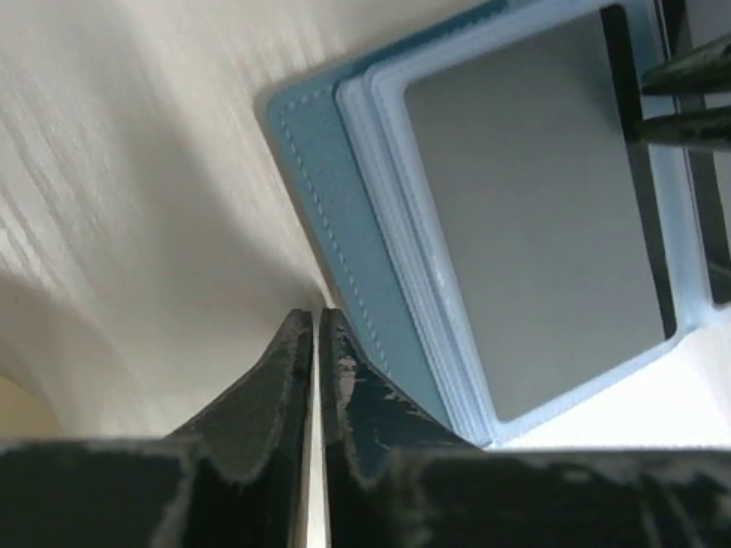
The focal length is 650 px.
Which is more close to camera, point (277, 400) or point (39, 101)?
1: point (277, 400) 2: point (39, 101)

1

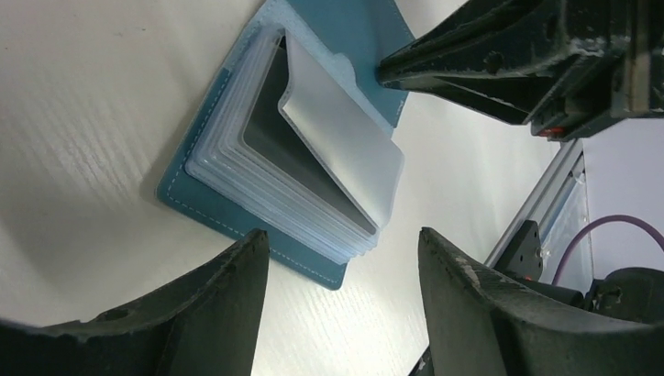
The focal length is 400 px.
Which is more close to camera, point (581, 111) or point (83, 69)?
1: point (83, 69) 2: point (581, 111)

1

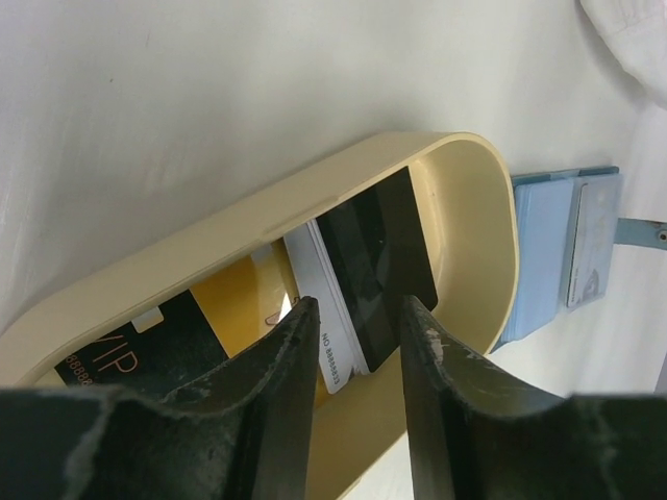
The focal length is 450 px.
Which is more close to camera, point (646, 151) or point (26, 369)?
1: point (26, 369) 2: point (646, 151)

1

